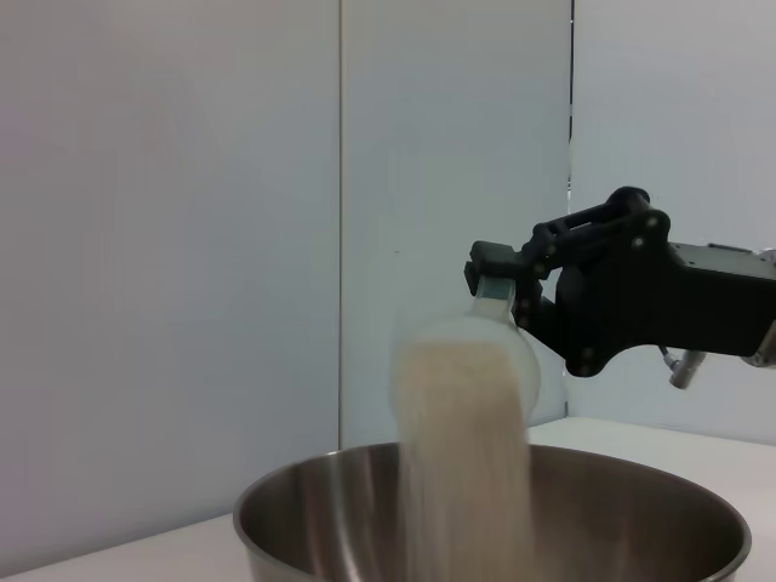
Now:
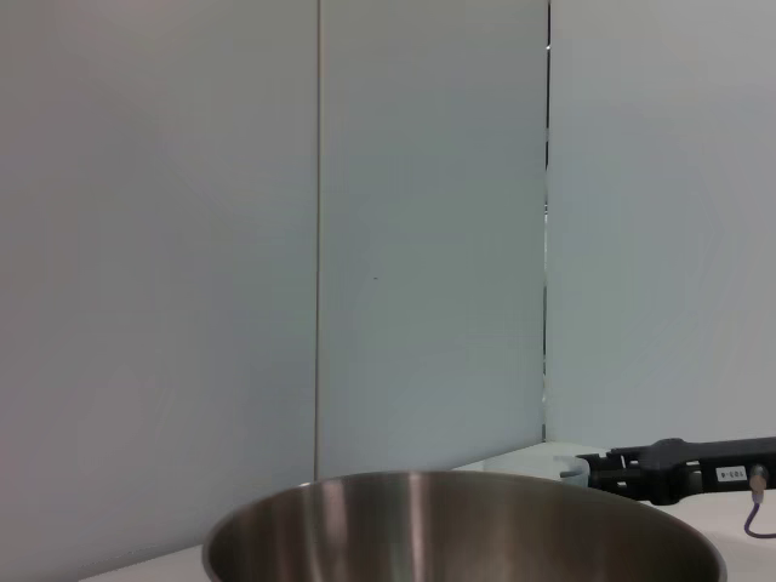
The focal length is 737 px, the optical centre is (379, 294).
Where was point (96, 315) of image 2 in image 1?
[125, 291]
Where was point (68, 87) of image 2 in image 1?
[95, 66]
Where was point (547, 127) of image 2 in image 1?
[570, 103]
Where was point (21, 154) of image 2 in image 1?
[50, 132]
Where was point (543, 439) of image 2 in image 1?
[566, 414]
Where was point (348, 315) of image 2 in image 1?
[371, 291]
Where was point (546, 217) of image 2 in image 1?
[568, 193]
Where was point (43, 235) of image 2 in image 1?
[73, 212]
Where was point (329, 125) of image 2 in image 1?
[350, 101]
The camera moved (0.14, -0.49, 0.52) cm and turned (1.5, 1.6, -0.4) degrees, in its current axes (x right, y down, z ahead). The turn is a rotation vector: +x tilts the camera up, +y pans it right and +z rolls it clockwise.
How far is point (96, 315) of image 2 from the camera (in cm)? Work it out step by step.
Match in image 1: (125, 291)
Lens distortion: small
With the camera's turn undone = (125, 291) rotated by (-1.5, -1.6, 0.4) degrees = (102, 309)
Disparity in x = 102 − 96 = 6 px, too small to triangulate
Estimated depth ≈ 50.5 cm
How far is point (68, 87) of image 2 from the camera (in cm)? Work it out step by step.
Match in image 1: (95, 66)
Lens distortion: small
With the camera's turn undone = (95, 66) rotated by (-1.5, -1.6, 0.4) degrees = (75, 83)
Disparity in x = 75 − 68 = 7 px, too small to triangulate
Estimated depth ≈ 48.9 cm
